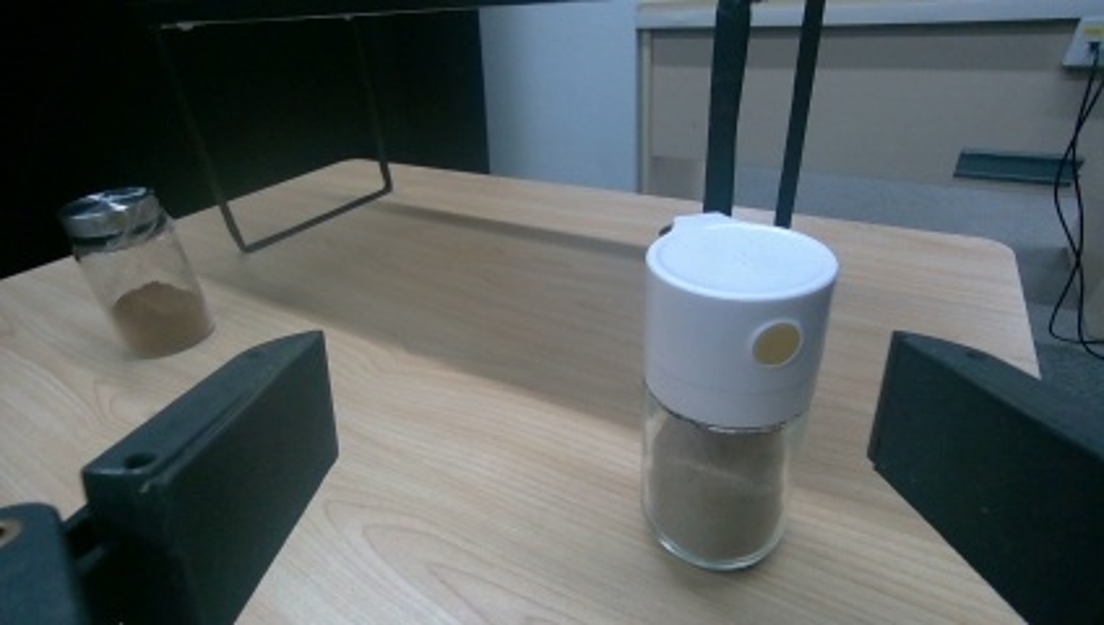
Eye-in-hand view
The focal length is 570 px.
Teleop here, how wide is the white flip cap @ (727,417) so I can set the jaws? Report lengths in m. ~0.067 m
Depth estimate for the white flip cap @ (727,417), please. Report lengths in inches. ~8.8 in
